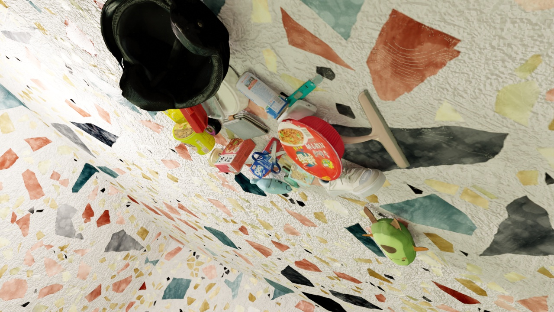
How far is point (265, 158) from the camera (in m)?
1.236
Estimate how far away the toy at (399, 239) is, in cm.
122.4
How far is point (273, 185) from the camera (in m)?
1.331
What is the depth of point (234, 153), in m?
1.275
